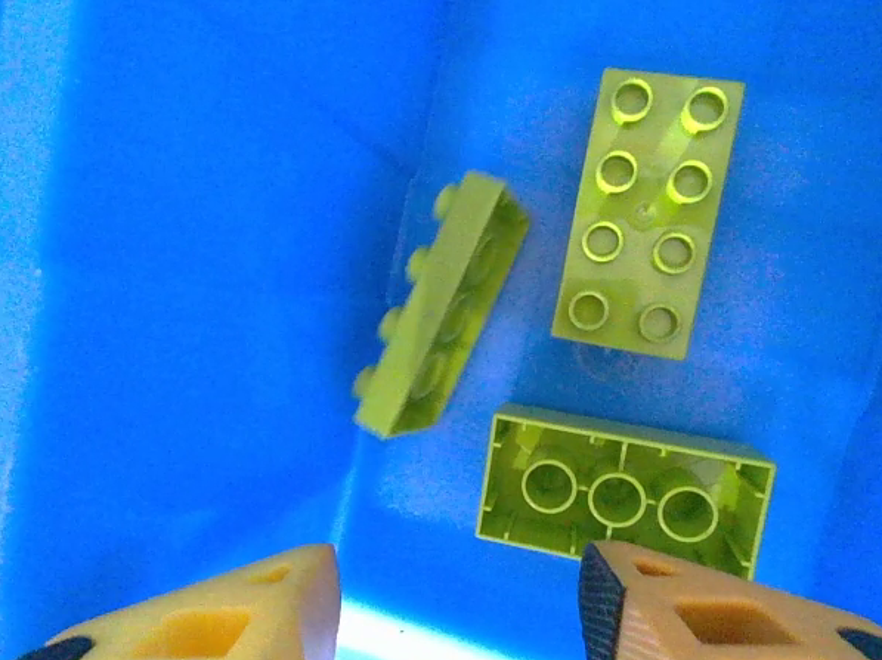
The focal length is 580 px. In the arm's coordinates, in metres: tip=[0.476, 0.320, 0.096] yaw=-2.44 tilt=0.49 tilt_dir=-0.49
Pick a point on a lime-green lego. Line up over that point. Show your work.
Lime-green lego: at (662, 132)
Spot straight below the gripper: (501, 492)
Gap right in the image ~ 0.039 m
Gap up in the image ~ 0.086 m
Image right, in the arm's axes = (cos(yaw), sin(yaw)) = (cos(-2.44), sin(-2.44)) = (-0.764, -0.645)
Image up, in the arm's axes = (-sin(yaw), cos(yaw)) = (0.645, -0.764)
Move = gap right * image right + gap up * image up = 0.039 * (-0.764, -0.645) + 0.086 * (0.645, -0.764) = (0.026, -0.091) m
Target = tip + move = (0.476, 0.320) + (0.026, -0.091) = (0.502, 0.229) m
Distance to move = sqrt(0.026**2 + (-0.091)**2) = 0.095 m
Lined up before moving (within 0.02 m)? 0.095 >= 0.02, so no
